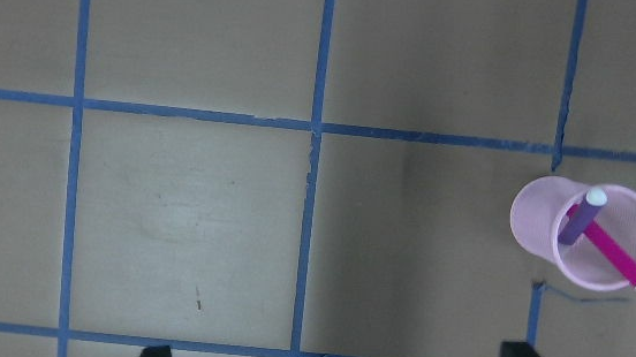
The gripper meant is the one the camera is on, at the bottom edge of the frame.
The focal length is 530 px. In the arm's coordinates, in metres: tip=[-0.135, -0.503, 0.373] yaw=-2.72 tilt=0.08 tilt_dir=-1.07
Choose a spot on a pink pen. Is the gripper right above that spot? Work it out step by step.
Pink pen: pixel (625, 264)
Where the gripper would land: (309, 206)
Offset right in the picture ≈ 0.257 m
Offset up in the picture ≈ -0.042 m
Picture right, in the arm's axes = (cos(yaw), sin(yaw)) = (cos(-2.72), sin(-2.72)) = (-0.912, -0.409)
Picture up, in the arm's axes = (-sin(yaw), cos(yaw)) = (0.409, -0.912)
Move = offset right × picture right + offset up × picture up = 0.257 × (-0.912, -0.409) + (-0.042) × (0.409, -0.912) = (-0.252, -0.067) m
Goal = tip + move = (-0.135, -0.503) + (-0.252, -0.067) = (-0.387, -0.570) m
Length of the move = √((-0.252)² + (-0.067)²) = 0.261 m
Lined up (within 0.02 m)? 0.261 ≥ 0.02, so no
